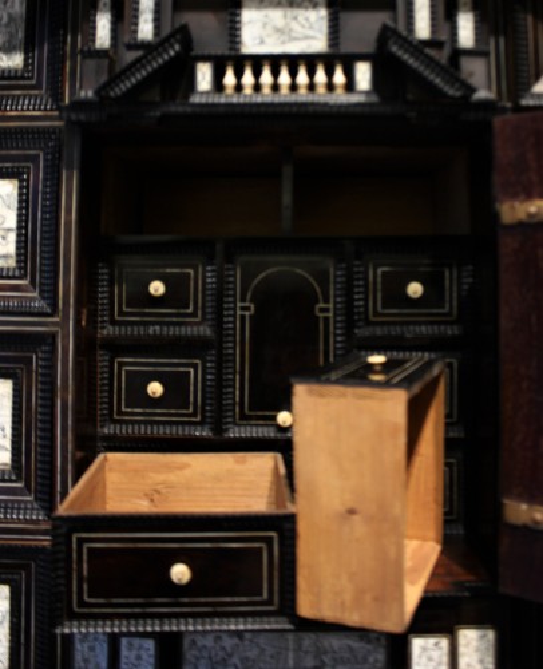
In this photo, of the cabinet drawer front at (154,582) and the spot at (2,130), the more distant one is the spot at (2,130).
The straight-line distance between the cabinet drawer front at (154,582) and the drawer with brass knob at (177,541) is 42 millimeters.
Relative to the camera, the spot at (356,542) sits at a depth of 683 millimeters.
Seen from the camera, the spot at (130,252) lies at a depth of 890 millimeters.
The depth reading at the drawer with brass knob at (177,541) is 729 millimeters.
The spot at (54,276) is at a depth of 841 millimeters.
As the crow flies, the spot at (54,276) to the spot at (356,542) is 406 millimeters.
